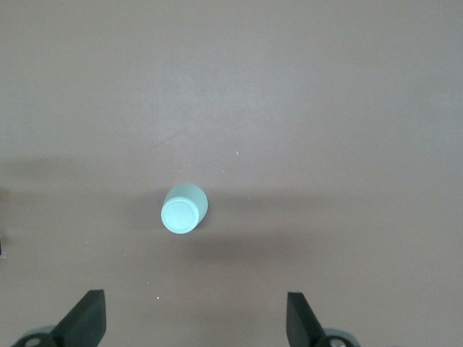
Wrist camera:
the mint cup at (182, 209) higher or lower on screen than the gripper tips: Higher.
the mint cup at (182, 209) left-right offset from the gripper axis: Left by 1.6 inches.
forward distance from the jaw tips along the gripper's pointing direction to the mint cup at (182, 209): 11.4 inches.
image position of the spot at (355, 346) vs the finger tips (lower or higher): Lower.
